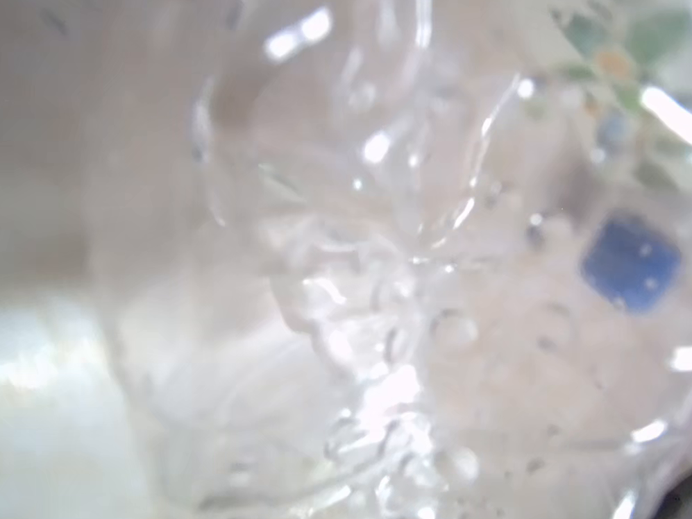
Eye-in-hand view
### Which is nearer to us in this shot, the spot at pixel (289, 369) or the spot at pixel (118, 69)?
the spot at pixel (118, 69)

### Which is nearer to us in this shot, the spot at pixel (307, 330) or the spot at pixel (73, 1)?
the spot at pixel (73, 1)

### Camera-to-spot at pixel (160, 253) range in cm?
approx. 11.6cm

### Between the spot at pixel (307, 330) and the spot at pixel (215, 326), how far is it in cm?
approx. 2.7cm

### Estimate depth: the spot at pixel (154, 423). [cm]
approx. 13.5cm

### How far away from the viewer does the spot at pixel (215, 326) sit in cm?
approx. 13.0cm

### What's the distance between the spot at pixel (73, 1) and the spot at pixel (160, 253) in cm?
approx. 4.8cm

